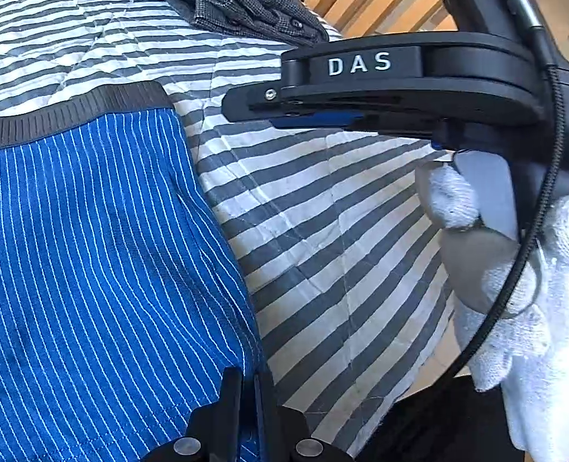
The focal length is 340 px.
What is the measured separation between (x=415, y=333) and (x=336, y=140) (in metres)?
0.163

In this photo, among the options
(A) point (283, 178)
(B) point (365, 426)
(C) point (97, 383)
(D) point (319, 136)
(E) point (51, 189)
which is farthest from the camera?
(D) point (319, 136)

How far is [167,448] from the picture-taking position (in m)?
0.066

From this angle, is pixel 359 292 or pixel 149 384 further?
pixel 359 292

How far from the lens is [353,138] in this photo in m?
0.296

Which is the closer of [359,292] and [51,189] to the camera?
[51,189]

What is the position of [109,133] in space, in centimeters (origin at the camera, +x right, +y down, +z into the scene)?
(-9.1, -5.5, 16.1)

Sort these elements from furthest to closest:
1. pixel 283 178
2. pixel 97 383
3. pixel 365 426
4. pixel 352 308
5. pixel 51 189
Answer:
1. pixel 283 178
2. pixel 352 308
3. pixel 365 426
4. pixel 51 189
5. pixel 97 383

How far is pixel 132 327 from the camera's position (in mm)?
114

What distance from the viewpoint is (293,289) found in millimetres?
181

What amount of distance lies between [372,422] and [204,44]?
31.1 cm

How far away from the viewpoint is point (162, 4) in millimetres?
280

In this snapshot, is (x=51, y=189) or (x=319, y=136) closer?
(x=51, y=189)

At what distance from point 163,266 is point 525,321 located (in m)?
0.144

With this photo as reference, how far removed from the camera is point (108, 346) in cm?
10.7

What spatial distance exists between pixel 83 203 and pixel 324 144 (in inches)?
7.32

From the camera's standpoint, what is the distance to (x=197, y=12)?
26.8 centimetres

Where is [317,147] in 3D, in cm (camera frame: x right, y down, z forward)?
(2.6, -6.5, 25.9)

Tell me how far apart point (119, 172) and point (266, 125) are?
0.120 metres

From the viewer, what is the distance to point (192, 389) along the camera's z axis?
11.0 centimetres

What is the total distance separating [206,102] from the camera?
0.739 feet

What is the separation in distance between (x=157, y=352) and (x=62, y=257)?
56 millimetres

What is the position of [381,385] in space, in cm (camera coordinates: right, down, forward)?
(5.8, 8.6, 17.7)
